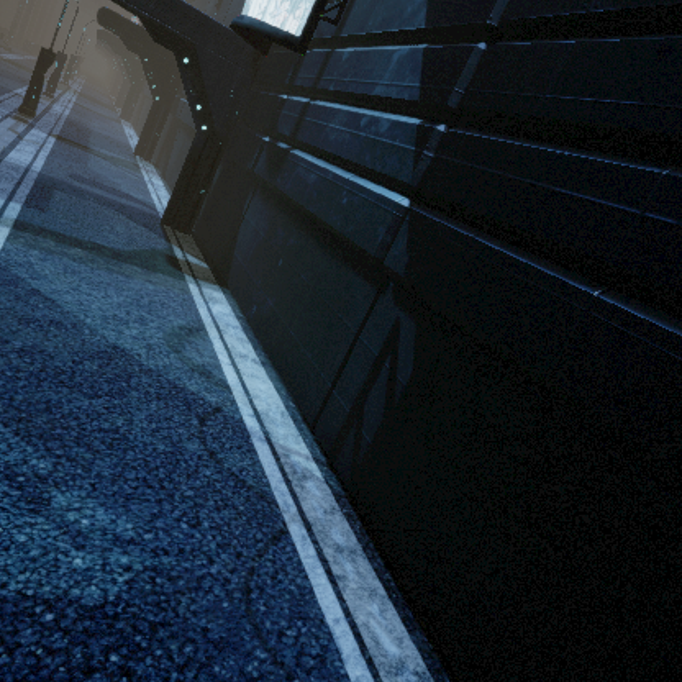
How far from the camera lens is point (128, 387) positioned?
590cm

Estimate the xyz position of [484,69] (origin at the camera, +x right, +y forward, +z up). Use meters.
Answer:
(1.50, 5.16, 2.83)

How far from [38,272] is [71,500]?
4608 millimetres

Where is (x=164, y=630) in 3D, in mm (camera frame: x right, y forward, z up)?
(-1073, 3515, -1783)

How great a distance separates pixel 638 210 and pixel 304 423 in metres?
4.74

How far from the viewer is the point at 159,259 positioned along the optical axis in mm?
10715

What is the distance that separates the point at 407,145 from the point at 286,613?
492 cm

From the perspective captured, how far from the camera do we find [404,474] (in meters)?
5.05

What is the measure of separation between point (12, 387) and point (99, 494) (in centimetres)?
153

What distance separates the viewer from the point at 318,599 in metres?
4.27

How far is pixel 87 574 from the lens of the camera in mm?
3653

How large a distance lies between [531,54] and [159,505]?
515 cm

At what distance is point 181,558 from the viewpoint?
4.09 meters

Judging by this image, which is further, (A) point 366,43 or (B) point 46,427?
(A) point 366,43

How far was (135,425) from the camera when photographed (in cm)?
534

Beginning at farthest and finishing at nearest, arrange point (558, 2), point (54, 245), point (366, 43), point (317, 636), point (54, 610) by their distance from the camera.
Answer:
point (54, 245) > point (366, 43) > point (558, 2) > point (317, 636) > point (54, 610)

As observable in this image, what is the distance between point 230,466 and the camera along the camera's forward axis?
538 centimetres

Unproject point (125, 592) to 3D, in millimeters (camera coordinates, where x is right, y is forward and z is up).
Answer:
(-1364, 3644, -1602)

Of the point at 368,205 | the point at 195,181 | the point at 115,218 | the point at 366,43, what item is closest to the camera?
the point at 368,205

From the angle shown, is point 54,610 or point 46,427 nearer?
point 54,610

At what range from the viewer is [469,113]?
5.27 metres

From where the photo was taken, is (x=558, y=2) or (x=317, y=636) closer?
(x=317, y=636)

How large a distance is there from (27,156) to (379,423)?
1303 cm
